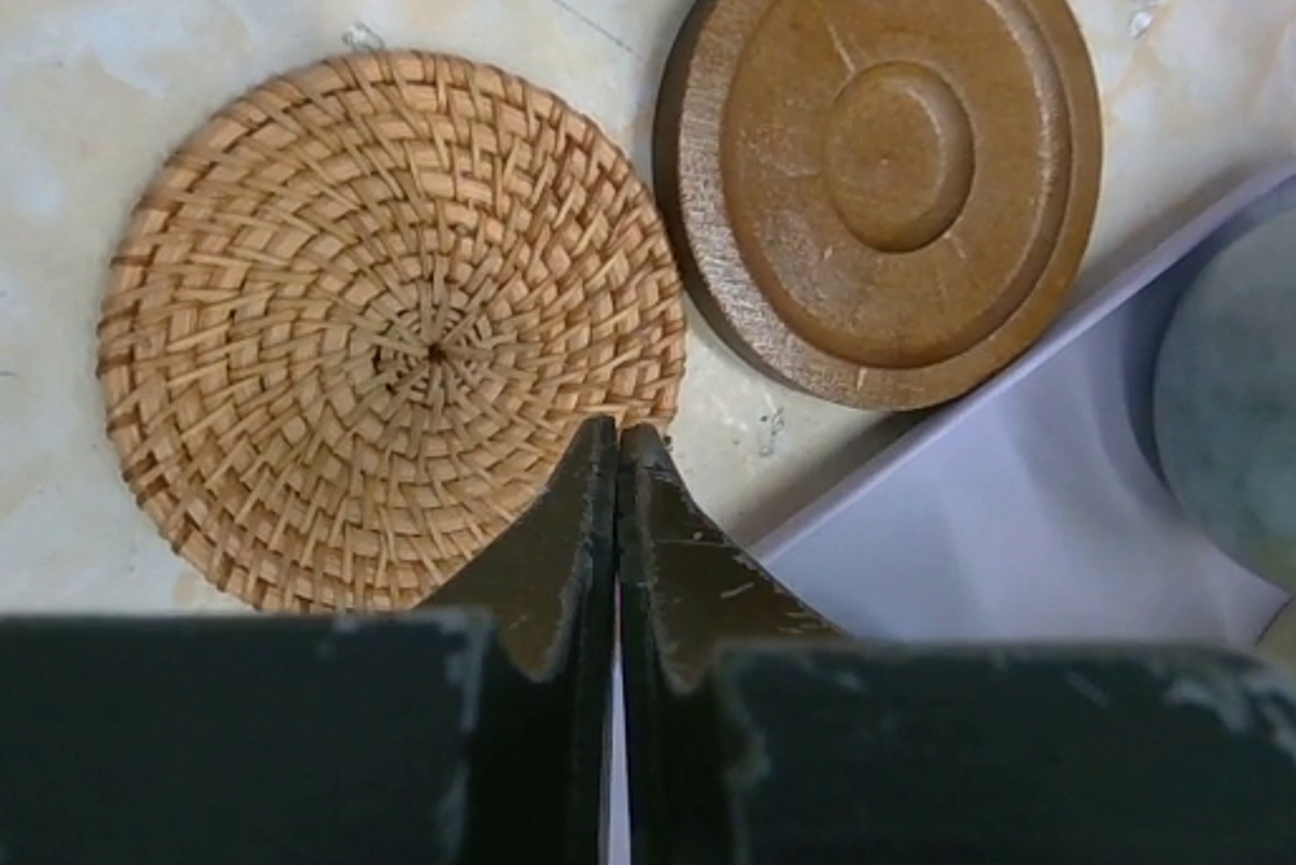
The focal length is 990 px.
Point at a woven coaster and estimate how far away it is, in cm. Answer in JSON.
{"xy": [397, 268], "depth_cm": 17.8}
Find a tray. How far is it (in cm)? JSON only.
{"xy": [1019, 520], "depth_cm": 24.1}
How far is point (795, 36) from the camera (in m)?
0.197
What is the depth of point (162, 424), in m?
0.166
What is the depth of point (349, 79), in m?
0.173
